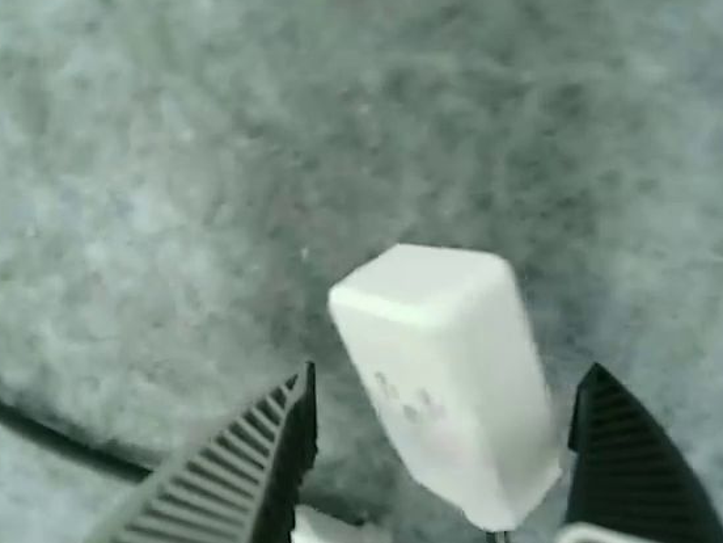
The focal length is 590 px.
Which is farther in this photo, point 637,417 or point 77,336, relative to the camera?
point 77,336

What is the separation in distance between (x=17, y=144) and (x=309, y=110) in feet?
0.174

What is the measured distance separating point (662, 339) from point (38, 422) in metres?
0.133

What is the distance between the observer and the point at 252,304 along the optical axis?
120mm

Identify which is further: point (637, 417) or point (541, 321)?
point (541, 321)

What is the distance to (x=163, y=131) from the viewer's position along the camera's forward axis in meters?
0.109

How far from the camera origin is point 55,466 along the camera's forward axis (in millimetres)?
130

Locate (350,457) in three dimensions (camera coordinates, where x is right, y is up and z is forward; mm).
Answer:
(-2, -41, 132)

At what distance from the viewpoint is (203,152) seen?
11.0 centimetres

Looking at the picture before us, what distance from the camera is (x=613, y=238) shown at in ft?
0.386

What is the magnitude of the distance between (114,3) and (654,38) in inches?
3.72

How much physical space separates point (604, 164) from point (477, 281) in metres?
0.042

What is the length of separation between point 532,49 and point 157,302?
0.086 metres

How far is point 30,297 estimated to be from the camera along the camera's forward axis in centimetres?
11.8

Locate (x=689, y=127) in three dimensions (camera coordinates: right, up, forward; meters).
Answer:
(0.062, 0.027, 0.111)

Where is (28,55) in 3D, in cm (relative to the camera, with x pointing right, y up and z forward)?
(-5.7, 3.7, 10.4)

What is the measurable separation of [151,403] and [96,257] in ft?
0.108

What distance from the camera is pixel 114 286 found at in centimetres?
11.8

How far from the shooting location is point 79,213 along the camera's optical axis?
0.371 ft

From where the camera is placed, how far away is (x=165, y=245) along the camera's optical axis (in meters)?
0.116
